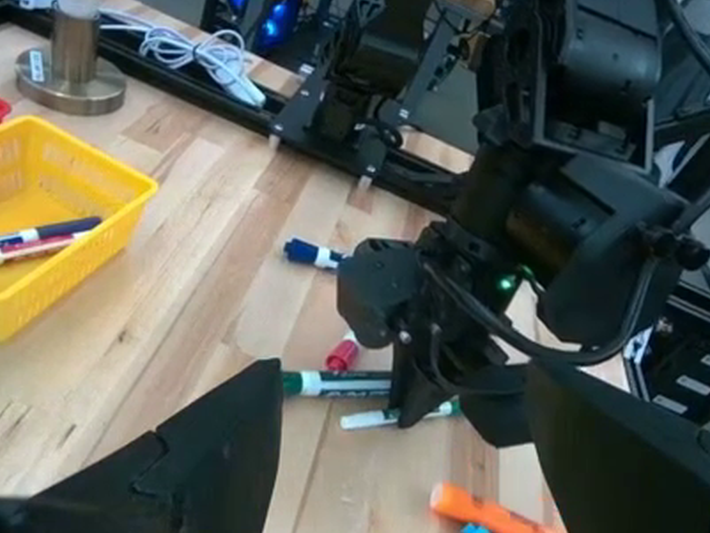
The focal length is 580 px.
Judge whether the spot at pixel (193,115) lies more than 60 in away from the camera. (yes/no) No.
Find the distance between the spot at pixel (657,466) and the camera. 2.7 in.
Which one is more distant from the lens: the spot at pixel (618,55) or the spot at pixel (223,275)? The spot at pixel (223,275).
From where this photo was taken, how far away is the spot at pixel (376,174)? 24.5 in.
